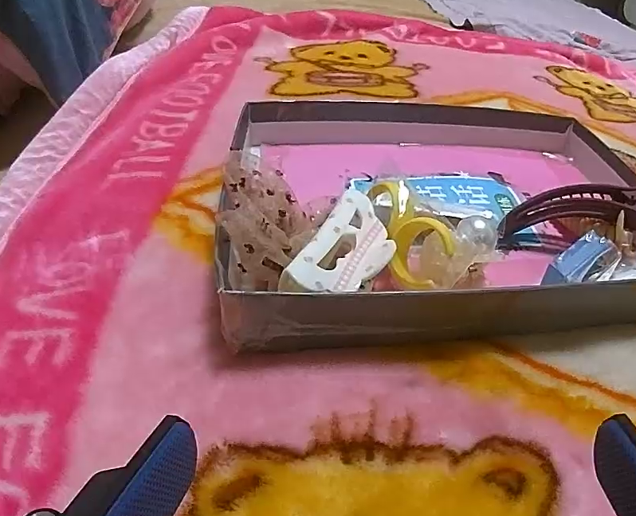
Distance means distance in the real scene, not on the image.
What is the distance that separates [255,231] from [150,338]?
0.260 feet

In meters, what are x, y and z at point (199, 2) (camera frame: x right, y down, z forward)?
(-0.272, -0.550, 0.943)

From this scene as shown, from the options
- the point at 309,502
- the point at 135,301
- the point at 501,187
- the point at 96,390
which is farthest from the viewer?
the point at 501,187

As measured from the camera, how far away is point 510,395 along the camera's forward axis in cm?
21.1

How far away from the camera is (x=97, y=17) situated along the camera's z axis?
1.473ft

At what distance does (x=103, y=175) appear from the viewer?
1.210ft

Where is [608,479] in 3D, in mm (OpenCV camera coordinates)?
(65, 51, 89)

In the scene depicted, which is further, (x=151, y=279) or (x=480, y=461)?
(x=151, y=279)

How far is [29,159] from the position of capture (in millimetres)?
366

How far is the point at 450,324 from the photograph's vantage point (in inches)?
9.07

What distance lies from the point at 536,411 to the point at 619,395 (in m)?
0.052

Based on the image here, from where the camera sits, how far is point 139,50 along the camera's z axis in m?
0.534

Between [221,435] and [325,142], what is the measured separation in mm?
273

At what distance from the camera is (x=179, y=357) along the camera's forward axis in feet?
0.760

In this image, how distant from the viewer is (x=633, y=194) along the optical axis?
0.264m

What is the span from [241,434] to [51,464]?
90mm

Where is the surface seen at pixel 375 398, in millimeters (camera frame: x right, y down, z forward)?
(25, 63, 213)

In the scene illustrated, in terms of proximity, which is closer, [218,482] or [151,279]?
[218,482]

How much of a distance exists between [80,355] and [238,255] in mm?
100

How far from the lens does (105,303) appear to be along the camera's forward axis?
25.9 cm

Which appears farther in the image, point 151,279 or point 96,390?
point 151,279

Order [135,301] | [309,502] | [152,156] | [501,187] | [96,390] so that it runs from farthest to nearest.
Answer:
1. [152,156]
2. [501,187]
3. [135,301]
4. [96,390]
5. [309,502]

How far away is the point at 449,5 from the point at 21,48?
87.7 cm
